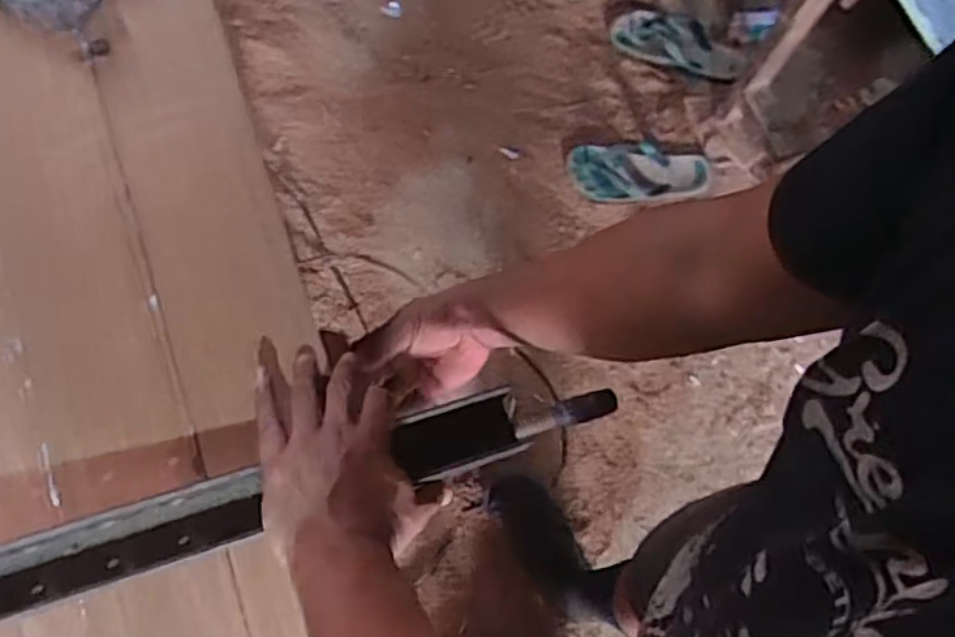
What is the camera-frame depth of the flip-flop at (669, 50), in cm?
154.4
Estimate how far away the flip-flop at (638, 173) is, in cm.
149.6
